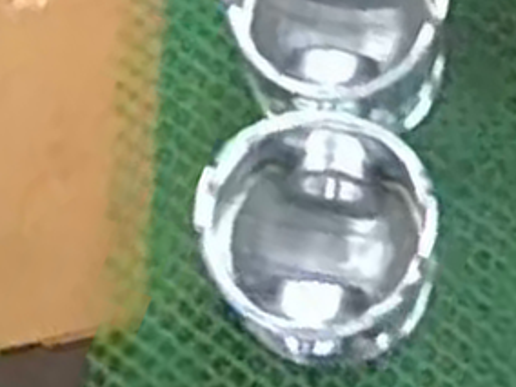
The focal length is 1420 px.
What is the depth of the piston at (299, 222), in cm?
58.2
